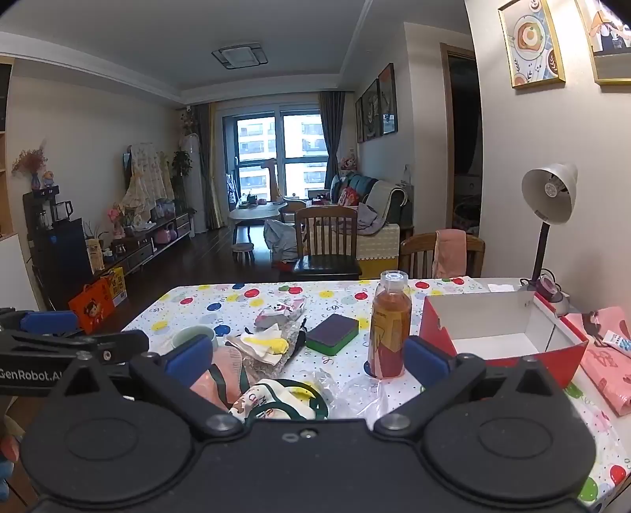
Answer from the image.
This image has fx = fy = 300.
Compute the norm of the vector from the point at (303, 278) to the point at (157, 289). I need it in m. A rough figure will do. 1.7 m
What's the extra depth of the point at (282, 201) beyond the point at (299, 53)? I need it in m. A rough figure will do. 1.5 m
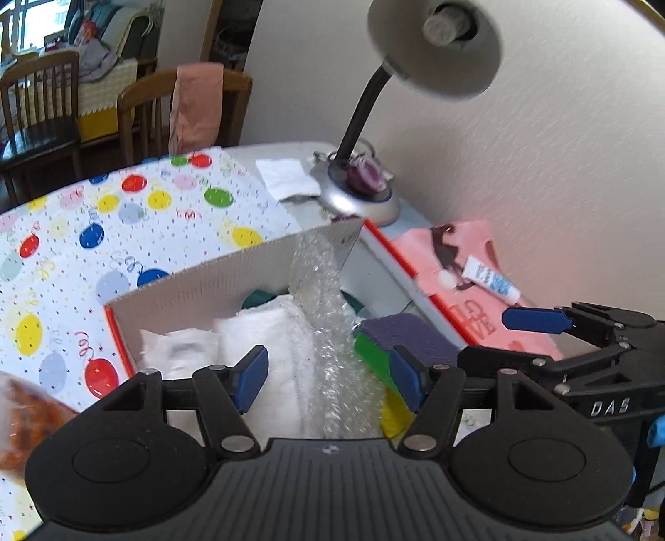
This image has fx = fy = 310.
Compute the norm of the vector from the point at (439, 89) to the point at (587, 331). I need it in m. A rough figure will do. 0.3 m
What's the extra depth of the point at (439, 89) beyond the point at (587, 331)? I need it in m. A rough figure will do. 0.1 m
